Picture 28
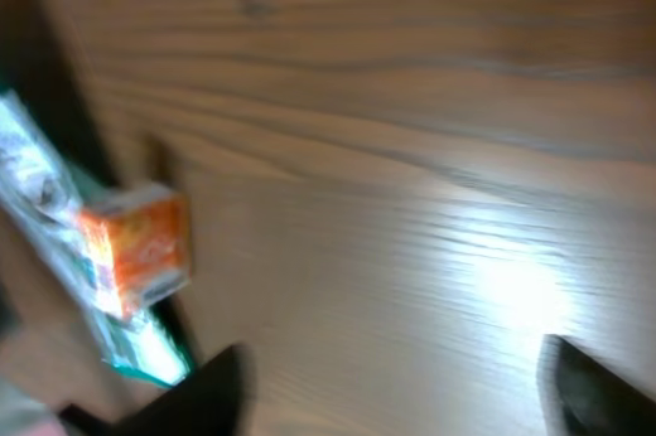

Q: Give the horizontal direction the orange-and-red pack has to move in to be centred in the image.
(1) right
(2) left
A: 1
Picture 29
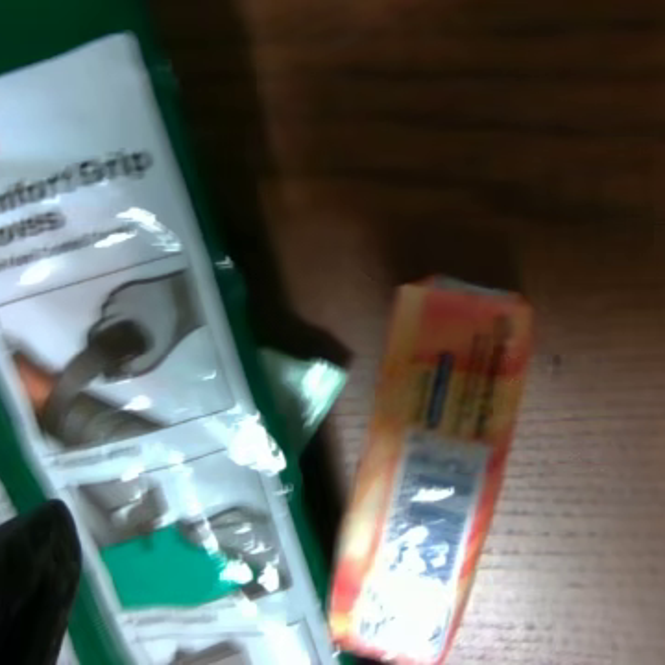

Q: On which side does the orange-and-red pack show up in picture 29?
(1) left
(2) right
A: 2
